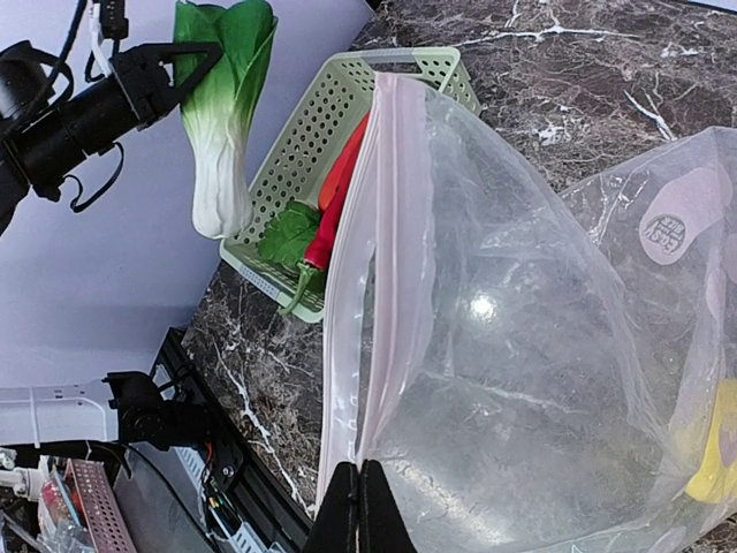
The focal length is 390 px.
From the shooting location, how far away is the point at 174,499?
0.50 m

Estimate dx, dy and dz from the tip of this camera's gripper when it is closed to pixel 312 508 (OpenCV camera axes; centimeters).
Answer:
(-4.7, 18.8, 26.7)

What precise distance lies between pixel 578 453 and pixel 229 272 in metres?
0.51

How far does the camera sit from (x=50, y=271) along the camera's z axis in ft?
1.52

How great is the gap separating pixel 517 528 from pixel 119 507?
0.73 m

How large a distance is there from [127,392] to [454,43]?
601mm

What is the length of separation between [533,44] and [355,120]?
0.26 m

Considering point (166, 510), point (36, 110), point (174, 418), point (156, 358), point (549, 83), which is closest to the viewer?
point (36, 110)

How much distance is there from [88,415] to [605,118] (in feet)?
2.01

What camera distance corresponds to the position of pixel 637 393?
236 millimetres

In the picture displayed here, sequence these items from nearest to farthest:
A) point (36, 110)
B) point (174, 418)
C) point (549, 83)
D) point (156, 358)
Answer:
point (36, 110) → point (549, 83) → point (174, 418) → point (156, 358)

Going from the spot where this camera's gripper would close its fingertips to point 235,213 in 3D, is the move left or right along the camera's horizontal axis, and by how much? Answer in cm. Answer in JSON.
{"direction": "left", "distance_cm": 11.2}

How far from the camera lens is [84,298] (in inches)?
20.33

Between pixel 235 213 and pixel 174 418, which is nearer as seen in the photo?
pixel 235 213

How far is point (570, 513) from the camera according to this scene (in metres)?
0.23

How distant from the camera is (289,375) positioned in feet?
1.44

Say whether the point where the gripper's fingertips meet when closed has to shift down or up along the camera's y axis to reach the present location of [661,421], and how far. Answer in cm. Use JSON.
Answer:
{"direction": "down", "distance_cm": 5.4}

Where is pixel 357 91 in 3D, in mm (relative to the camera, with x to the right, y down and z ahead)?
(-1, -252, 496)

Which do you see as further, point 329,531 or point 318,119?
point 318,119

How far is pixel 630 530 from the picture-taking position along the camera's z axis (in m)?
0.20

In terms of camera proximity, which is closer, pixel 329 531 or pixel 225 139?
pixel 329 531

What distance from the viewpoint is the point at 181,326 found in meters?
0.65

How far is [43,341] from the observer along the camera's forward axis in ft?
1.60

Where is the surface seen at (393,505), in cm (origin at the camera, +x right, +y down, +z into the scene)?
(0.7, 4.6, 7.1)

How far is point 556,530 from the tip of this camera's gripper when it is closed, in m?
0.25

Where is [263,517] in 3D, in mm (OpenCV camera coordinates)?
(-110, 279, 392)

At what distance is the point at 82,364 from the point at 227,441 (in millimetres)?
321
